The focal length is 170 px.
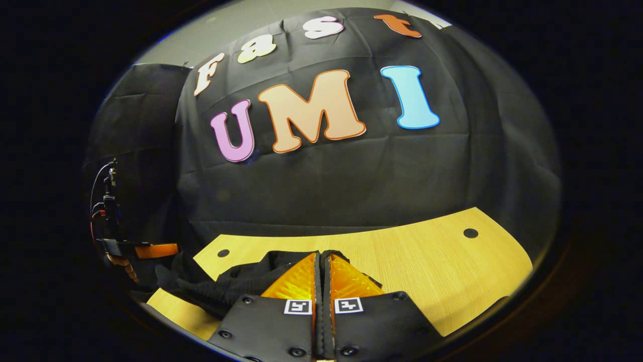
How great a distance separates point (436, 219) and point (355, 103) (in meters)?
0.55

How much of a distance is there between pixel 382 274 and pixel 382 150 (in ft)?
1.47

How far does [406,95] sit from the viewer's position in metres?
0.42

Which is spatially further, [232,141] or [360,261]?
[232,141]

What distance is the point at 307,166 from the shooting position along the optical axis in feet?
2.06

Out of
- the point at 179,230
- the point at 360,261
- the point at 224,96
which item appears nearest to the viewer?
the point at 360,261

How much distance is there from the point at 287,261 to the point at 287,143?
488 mm

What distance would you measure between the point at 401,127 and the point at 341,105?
0.751 ft

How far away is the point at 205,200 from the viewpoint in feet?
2.80

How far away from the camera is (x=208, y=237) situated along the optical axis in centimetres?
97.7

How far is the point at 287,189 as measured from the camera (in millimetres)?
686

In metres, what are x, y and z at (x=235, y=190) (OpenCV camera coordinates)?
(-0.420, -0.035, 0.764)

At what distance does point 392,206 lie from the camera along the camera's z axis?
0.59 m

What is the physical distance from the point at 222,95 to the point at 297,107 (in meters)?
0.47

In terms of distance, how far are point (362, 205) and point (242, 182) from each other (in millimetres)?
557

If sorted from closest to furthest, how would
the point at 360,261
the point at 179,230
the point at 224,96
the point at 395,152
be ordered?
the point at 360,261 → the point at 395,152 → the point at 224,96 → the point at 179,230

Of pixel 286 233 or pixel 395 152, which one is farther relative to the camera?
pixel 286 233

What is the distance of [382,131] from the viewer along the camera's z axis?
19.92 inches

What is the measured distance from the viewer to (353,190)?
0.61 meters

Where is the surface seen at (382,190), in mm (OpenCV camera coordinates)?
(237, -28, 578)

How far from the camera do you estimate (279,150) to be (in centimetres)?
63.4

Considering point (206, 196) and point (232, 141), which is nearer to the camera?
point (232, 141)

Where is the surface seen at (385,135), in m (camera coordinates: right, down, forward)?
(0.232, -0.242, 0.507)
